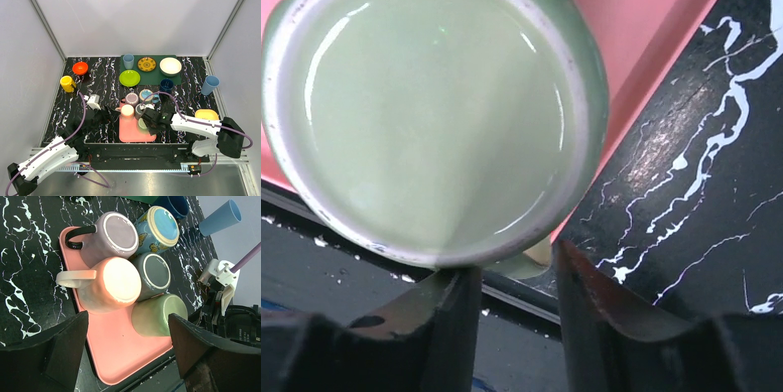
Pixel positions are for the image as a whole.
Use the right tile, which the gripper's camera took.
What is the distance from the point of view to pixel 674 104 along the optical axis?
173 millimetres

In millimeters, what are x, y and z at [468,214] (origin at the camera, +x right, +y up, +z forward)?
(-13, -4, 95)

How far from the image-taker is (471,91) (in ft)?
0.270

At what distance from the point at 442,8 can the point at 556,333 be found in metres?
0.208

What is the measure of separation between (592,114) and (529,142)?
0.015 metres

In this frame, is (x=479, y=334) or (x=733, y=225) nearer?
(x=733, y=225)

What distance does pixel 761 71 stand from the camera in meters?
0.165

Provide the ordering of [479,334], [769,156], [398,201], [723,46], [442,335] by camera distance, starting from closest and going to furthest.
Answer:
[442,335], [398,201], [723,46], [769,156], [479,334]

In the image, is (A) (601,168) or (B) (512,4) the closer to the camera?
(B) (512,4)

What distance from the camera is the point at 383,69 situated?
0.264 feet

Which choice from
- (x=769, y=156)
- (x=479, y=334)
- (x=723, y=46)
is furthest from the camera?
(x=479, y=334)

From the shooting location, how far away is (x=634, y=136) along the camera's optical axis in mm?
180

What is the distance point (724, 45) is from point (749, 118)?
0.117 feet

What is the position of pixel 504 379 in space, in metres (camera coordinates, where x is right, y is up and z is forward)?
(-0.012, -0.121, 0.259)

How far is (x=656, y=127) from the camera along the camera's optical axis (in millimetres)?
178

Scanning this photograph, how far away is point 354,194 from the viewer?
0.304ft

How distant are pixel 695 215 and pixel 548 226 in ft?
0.423

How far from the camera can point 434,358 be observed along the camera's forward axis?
6.5 centimetres

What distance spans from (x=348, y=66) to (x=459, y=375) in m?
0.072

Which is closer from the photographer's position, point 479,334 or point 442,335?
point 442,335

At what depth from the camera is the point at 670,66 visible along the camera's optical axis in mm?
151

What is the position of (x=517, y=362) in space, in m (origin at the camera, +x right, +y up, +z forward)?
(-0.003, -0.106, 0.251)
